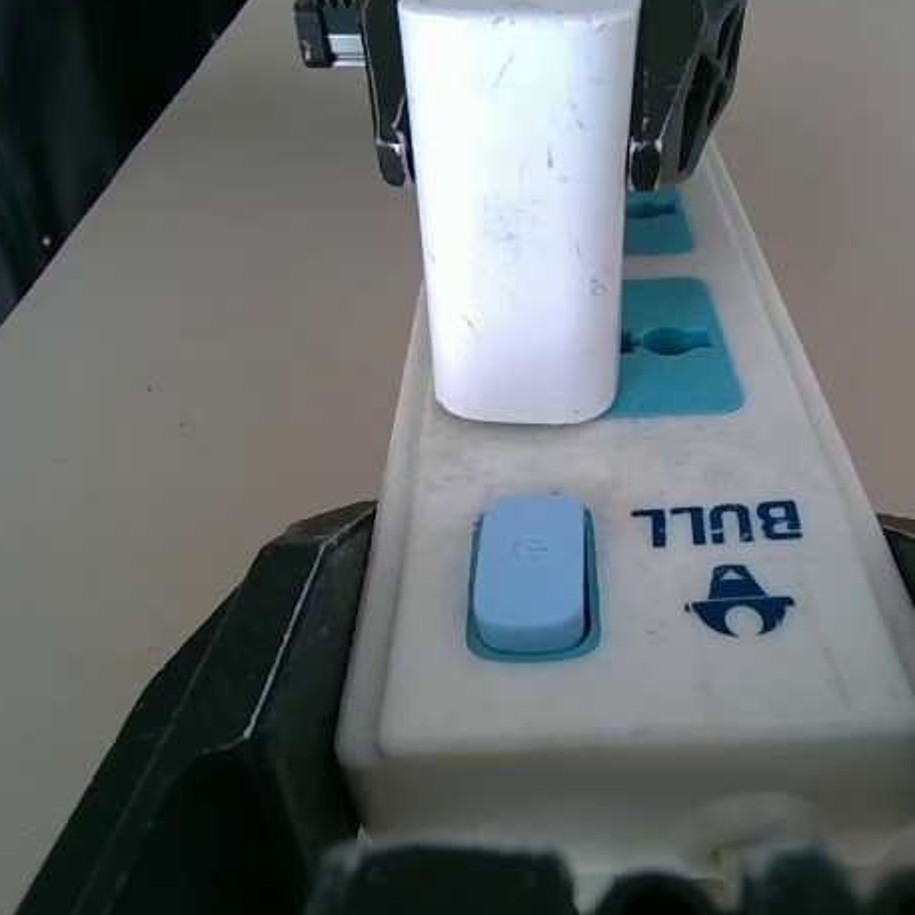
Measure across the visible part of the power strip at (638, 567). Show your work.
Physical size ≈ 5.9 cm
Edge pixels: (347, 691), (856, 475)
Apparent size = √((856 - 347)² + (691 - 475)²) = 553 px
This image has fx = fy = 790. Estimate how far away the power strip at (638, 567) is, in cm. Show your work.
Depth = focal length × physical size / apparent size = 790 × 5.9 / 553 = 8.4 cm
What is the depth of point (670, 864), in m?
0.077
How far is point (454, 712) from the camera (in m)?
0.069
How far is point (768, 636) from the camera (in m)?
0.074
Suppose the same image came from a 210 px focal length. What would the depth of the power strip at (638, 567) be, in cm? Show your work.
Depth = focal length × physical size / apparent size = 210 × 5.9 / 553 = 2.2 cm
